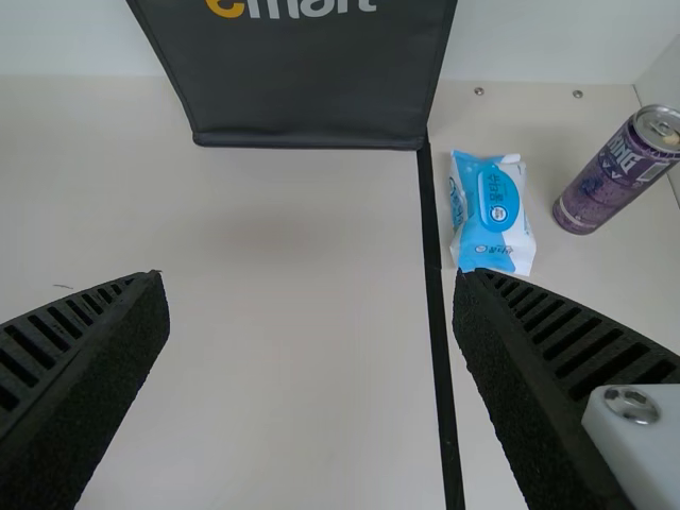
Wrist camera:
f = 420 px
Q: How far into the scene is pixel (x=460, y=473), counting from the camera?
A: 38.6 cm or so.
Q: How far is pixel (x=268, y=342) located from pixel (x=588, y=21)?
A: Somewhere around 55.1 cm.
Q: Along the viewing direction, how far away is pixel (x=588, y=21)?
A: The camera is 51.9 cm from pixel (x=588, y=21).
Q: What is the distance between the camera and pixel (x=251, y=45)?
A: About 40.8 cm.
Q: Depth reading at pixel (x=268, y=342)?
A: 43.4 cm, roughly.
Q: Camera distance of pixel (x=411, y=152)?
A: Close to 54.1 cm.
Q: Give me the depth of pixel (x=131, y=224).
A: Looks like 48.8 cm.
